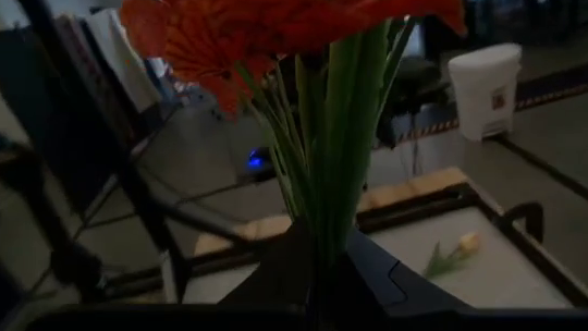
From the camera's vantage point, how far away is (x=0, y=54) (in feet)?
8.983

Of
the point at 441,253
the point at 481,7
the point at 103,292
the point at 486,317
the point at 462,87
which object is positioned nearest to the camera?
the point at 486,317

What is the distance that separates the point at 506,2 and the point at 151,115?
447.9cm

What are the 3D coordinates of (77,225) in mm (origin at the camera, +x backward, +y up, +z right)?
(-3290, -567, -2028)

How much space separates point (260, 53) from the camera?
9.2cm

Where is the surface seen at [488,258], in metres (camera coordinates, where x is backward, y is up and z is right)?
(-0.696, -0.182, 0.379)

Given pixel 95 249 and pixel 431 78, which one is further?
pixel 95 249

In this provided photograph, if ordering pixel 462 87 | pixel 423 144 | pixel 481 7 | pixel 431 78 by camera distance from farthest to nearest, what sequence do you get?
1. pixel 481 7
2. pixel 423 144
3. pixel 462 87
4. pixel 431 78

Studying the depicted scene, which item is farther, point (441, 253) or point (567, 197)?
point (567, 197)

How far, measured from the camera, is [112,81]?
406.3 cm

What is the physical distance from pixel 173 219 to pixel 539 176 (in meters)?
2.186

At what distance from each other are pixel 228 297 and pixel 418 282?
3.5cm

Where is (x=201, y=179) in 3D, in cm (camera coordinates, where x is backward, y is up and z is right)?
(-330.9, -12.8, -85.6)

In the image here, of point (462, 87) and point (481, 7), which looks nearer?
point (462, 87)

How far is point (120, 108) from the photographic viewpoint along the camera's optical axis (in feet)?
13.628

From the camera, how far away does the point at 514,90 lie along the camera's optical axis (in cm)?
249.2

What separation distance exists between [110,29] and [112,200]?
2.037m

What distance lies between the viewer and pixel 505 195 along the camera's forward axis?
2.082 metres

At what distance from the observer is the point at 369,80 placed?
3.55 inches

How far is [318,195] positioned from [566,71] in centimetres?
403.7

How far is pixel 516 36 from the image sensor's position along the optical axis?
13.467ft

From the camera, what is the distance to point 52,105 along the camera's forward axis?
315.4 cm

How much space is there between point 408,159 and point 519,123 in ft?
2.893
